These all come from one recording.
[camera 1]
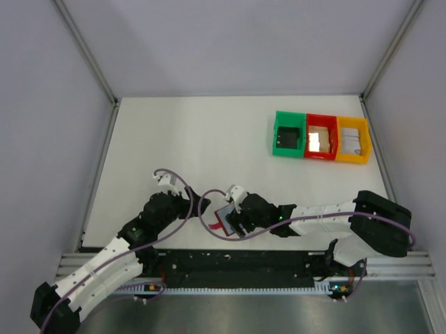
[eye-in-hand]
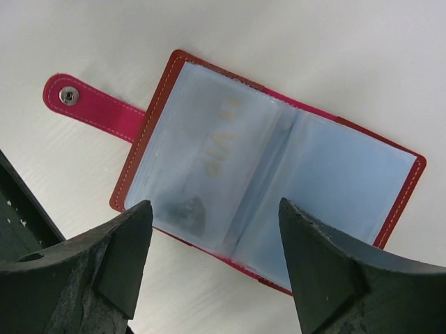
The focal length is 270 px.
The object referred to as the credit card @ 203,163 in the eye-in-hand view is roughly 9.5 centimeters long.
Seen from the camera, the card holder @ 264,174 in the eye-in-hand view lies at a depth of 15.4 centimeters.
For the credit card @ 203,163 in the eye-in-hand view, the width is 6.2 centimeters.
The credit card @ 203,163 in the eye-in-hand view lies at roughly 15.7 centimeters from the camera.
